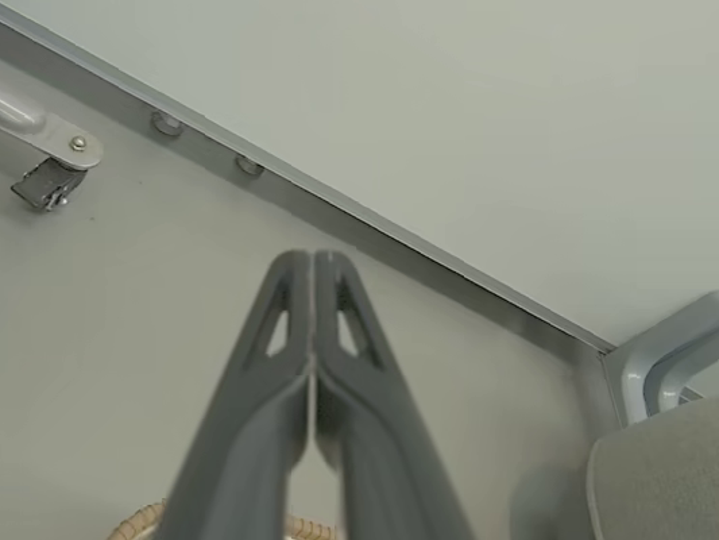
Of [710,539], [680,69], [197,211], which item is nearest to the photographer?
[710,539]

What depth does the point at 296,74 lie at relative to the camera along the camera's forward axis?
0.65 metres

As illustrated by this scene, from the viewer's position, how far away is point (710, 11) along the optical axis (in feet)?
1.94

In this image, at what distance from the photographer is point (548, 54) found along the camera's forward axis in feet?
2.05

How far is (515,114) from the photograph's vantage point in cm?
67.4

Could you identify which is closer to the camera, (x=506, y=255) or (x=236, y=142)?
(x=236, y=142)

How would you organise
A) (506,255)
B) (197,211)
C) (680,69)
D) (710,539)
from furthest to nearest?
(506,255) → (197,211) → (680,69) → (710,539)

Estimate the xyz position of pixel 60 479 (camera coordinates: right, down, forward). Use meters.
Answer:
(-0.227, 0.160, 0.484)

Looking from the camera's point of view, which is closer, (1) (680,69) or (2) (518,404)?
(1) (680,69)

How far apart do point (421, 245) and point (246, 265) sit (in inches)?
8.82

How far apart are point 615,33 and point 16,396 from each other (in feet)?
1.98

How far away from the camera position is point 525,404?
34.67 inches

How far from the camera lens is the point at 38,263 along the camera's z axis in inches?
22.39

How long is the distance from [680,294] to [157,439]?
66.1 centimetres

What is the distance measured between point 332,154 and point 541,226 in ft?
0.85

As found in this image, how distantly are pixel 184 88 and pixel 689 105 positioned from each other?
19.83 inches

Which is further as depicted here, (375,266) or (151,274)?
(375,266)

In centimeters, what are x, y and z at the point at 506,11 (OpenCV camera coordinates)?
(13.3, -23.4, 59.4)

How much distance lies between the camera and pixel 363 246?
0.86 m

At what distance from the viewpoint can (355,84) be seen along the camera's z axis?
65.1cm

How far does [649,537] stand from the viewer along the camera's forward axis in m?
0.59

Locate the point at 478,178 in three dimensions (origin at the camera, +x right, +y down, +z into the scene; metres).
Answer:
(0.130, -0.102, 0.736)

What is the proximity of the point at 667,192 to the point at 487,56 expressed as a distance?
0.27 meters
